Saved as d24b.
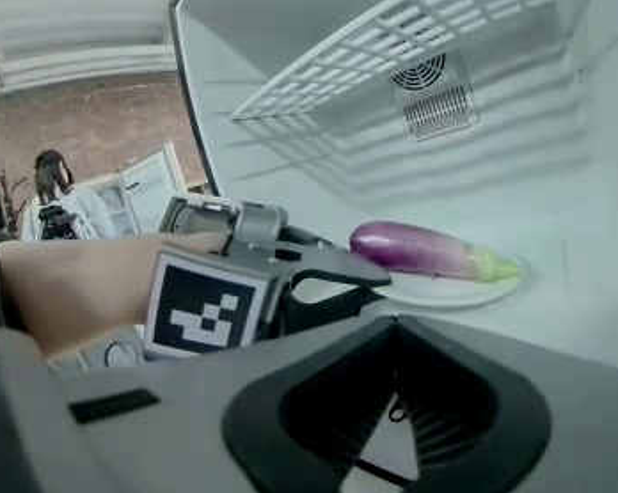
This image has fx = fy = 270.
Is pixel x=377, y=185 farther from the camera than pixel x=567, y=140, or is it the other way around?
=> pixel x=377, y=185
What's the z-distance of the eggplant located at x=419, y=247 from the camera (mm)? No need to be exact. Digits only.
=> 233
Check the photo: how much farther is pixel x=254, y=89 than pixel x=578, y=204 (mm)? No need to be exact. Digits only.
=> 130
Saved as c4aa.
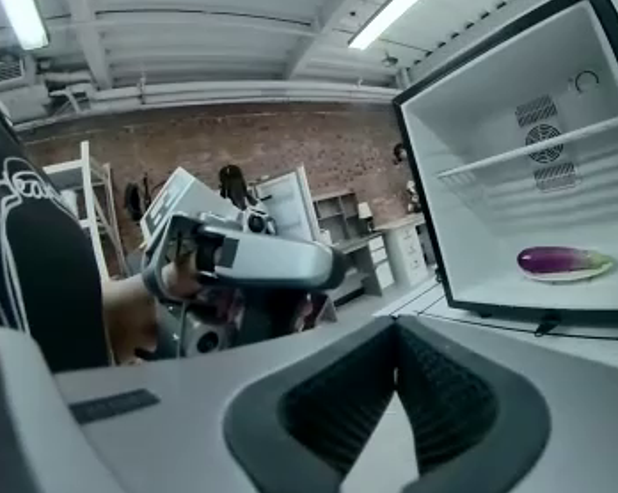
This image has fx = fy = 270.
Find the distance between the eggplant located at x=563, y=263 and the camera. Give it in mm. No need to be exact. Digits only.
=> 336
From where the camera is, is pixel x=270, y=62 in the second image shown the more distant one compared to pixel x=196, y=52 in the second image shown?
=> yes
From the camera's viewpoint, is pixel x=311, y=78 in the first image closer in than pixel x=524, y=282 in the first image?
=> no
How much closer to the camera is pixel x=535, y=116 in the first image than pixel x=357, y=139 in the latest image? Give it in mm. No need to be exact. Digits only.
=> 3295
